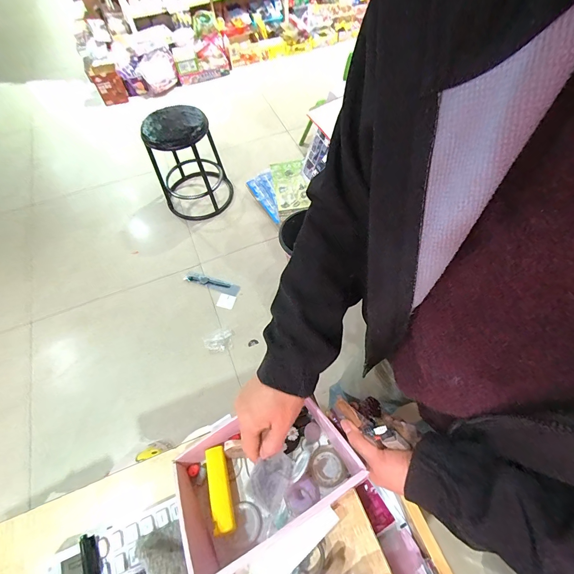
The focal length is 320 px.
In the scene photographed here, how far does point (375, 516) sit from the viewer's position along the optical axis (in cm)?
44.7

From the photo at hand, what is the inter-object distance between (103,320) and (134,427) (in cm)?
52.8

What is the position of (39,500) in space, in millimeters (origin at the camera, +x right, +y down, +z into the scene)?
(-859, 742, 1099)

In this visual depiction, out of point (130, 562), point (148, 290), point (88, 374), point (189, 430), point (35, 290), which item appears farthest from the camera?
point (35, 290)

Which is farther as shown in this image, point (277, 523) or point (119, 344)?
point (119, 344)

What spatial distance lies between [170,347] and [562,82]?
4.652ft

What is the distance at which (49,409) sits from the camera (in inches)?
48.23

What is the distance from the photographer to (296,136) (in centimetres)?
208.9

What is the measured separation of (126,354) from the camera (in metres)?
1.37

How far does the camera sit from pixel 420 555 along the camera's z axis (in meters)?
0.41

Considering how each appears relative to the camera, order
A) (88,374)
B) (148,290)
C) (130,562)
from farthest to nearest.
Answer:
(148,290) > (88,374) > (130,562)

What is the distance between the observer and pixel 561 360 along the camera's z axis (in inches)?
6.60

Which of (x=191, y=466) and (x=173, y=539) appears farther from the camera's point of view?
(x=191, y=466)

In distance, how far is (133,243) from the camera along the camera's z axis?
5.571ft

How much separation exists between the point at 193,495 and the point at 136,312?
1233 millimetres

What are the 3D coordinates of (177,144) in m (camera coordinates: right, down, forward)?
(-0.483, -0.625, 1.394)

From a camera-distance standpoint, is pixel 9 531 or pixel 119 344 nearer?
pixel 9 531

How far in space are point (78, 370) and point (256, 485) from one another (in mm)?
1301

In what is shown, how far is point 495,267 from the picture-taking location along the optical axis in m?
0.18

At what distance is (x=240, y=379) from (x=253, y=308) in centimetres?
31.8

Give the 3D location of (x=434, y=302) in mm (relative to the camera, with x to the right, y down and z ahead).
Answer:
(102, 11, 220)

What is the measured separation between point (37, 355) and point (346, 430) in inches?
58.83

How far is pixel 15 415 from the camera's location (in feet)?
3.92
